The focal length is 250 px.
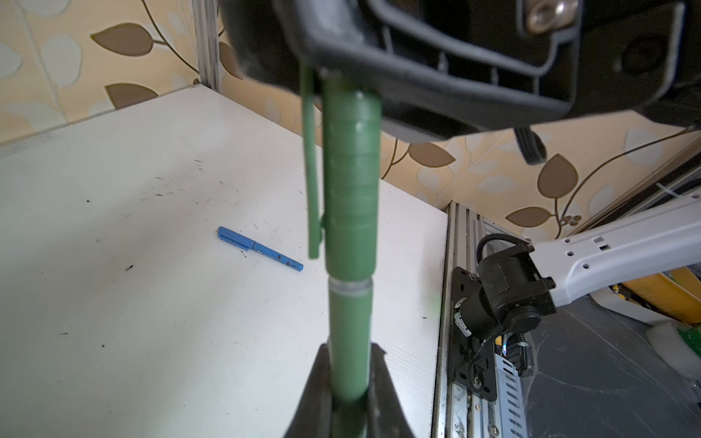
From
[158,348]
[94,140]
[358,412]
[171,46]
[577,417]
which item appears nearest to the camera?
[358,412]

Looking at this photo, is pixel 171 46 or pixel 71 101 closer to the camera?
pixel 71 101

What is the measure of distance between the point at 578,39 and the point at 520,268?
31.8 cm

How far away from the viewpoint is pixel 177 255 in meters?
0.34

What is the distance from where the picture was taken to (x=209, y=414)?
0.24m

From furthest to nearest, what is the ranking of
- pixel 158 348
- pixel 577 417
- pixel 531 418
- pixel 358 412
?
1. pixel 577 417
2. pixel 531 418
3. pixel 158 348
4. pixel 358 412

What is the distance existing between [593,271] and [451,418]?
234 millimetres

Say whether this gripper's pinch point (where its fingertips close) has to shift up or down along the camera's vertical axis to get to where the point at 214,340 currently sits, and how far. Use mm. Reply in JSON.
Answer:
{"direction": "down", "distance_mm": 83}

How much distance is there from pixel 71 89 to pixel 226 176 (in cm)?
29.6

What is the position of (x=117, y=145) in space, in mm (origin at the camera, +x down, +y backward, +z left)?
(-120, -425, 406)

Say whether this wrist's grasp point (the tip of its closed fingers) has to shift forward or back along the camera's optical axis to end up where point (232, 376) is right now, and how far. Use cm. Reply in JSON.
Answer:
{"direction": "forward", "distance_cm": 17.6}

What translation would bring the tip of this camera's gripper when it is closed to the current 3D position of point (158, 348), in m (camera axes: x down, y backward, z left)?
(0.081, -0.172, 0.209)

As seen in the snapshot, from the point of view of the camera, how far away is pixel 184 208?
0.39 meters

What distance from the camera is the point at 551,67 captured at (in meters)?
0.06

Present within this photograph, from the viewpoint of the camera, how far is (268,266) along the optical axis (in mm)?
367

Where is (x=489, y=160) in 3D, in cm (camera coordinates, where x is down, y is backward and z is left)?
(-12.6, -56.1, -32.1)

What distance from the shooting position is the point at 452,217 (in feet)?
1.94

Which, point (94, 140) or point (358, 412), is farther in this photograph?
point (94, 140)

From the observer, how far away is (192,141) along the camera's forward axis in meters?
0.49

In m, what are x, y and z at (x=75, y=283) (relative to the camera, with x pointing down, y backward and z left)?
(0.069, -0.280, 0.315)

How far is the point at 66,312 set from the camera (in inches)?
10.31

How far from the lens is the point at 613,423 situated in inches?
14.60

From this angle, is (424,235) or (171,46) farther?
(171,46)

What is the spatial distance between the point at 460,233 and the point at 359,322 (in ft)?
1.83

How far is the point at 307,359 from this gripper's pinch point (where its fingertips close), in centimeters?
24.3

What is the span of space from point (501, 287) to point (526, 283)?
0.03 metres

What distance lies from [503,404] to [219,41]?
903 millimetres
